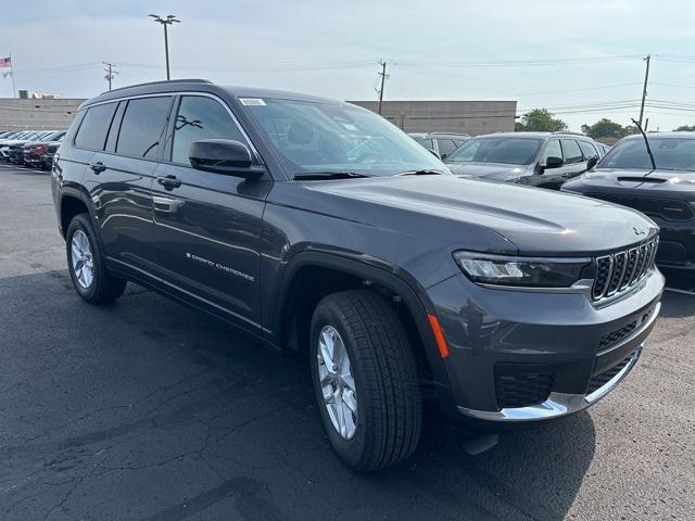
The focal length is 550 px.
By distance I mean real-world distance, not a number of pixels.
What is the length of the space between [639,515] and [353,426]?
133 centimetres

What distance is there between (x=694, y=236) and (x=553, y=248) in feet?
13.3

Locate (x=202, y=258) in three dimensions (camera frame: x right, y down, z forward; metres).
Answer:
(-0.93, -0.01, 3.50)

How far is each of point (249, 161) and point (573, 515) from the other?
234 centimetres

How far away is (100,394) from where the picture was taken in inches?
137

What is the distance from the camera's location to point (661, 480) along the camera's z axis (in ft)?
8.80

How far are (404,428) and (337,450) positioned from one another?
472 millimetres

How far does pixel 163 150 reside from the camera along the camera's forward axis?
3934 mm

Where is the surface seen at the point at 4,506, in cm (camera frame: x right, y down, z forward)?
(-152, 109, 243)

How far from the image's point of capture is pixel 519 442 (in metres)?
2.99

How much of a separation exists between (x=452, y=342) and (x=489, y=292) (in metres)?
0.25

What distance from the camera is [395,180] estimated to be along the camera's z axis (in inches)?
127

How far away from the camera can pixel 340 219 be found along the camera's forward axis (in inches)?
104

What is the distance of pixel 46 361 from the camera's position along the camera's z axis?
3.93m

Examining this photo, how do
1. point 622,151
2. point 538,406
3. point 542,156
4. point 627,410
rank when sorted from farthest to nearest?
point 542,156, point 622,151, point 627,410, point 538,406

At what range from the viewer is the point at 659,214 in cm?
561

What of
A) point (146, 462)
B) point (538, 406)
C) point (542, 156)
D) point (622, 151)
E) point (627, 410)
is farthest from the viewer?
point (542, 156)

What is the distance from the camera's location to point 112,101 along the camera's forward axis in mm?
4859

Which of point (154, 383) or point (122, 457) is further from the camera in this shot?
point (154, 383)

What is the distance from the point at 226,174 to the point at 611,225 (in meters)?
2.03

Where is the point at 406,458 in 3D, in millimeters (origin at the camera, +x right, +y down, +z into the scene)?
(287, 962, 2662)

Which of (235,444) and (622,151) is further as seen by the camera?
(622,151)

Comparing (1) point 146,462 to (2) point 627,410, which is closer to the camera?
(1) point 146,462
